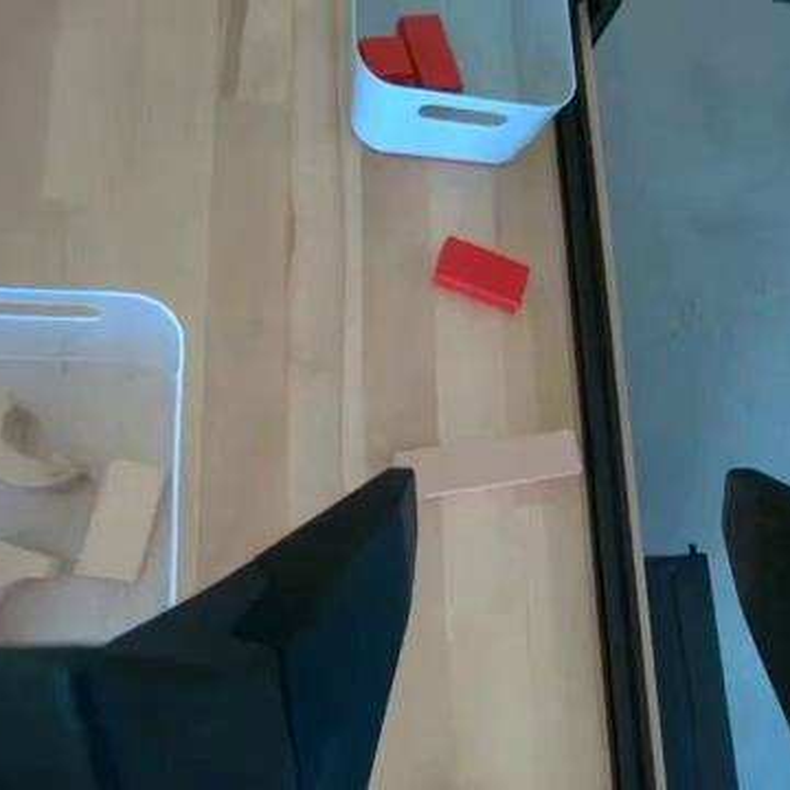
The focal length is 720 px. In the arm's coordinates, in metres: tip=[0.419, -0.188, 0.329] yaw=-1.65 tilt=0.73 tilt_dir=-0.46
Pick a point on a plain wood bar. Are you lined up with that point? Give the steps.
Plain wood bar: pixel (490, 464)
Going straight down, the gripper lands at: (325, 591)
Error right in the image ≈ 0.098 m
Error up in the image ≈ 0.081 m
Image right, in the arm's axes = (cos(yaw), sin(yaw)) = (cos(-1.65), sin(-1.65)) = (-0.079, -0.997)
Image up, in the arm's axes = (-sin(yaw), cos(yaw)) = (0.997, -0.079)
Move = error right × image right + error up × image up = 0.098 × (-0.079, -0.997) + 0.081 × (0.997, -0.079) = (0.073, -0.104) m
Target = tip + move = (0.419, -0.188) + (0.073, -0.104) = (0.492, -0.292) m
Length of the move = √(0.073² + (-0.104)²) = 0.127 m
Lined up (within 0.02 m)? 0.127 ≥ 0.02, so no
